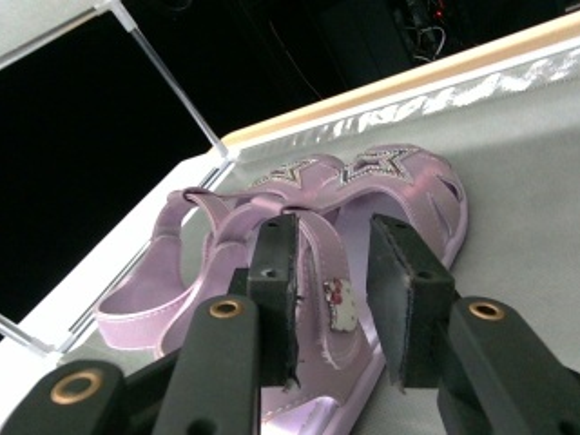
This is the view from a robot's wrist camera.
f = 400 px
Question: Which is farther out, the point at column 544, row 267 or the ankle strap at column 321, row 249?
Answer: The point at column 544, row 267

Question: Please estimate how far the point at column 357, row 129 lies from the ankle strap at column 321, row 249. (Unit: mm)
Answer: 233 mm

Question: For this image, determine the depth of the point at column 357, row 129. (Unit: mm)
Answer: 316 mm

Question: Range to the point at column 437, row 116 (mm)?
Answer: 263 mm

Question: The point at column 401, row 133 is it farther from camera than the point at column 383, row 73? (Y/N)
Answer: N

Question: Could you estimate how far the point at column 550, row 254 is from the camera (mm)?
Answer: 145 mm

